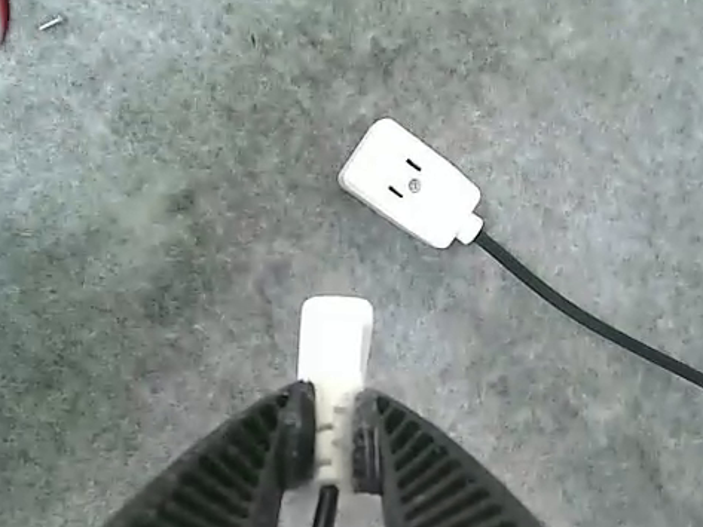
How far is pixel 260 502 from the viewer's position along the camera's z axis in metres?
0.101

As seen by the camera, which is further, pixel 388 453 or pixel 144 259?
pixel 144 259

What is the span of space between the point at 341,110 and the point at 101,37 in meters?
0.094

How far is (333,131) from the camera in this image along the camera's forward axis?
0.894 feet

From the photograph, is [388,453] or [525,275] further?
[525,275]

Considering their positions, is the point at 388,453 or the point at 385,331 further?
the point at 385,331

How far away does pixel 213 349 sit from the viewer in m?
0.267

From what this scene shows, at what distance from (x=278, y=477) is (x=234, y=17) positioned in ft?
0.682

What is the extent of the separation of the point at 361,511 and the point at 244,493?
0.598 ft

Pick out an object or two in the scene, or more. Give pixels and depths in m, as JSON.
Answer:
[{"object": "white plug", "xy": [335, 342], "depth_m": 0.143}, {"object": "white outlet socket", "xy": [410, 183], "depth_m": 0.262}]

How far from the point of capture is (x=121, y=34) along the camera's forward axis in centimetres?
26.7

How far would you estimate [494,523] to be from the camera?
92 millimetres

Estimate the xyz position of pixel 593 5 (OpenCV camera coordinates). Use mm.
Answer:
(101, -108, 283)

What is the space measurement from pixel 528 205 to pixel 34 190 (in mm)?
194

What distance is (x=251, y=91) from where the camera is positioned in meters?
0.270

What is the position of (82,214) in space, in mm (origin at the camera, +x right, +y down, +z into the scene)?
(-103, -19, 264)

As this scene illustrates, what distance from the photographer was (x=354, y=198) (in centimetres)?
27.2

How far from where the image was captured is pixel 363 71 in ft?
0.900
